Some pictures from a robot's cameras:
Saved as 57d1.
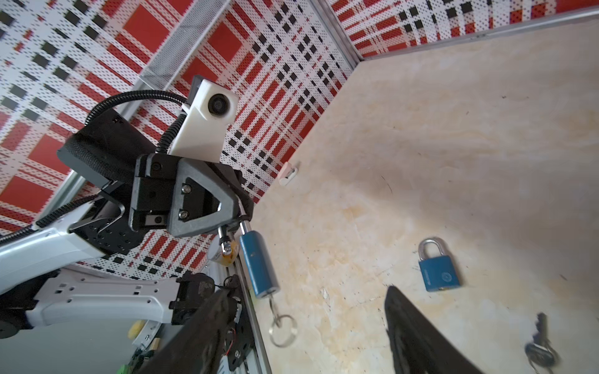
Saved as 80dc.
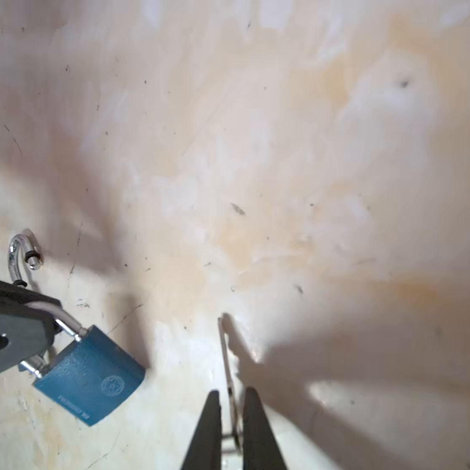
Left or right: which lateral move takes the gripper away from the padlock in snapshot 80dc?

Right

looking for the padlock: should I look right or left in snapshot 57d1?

Right

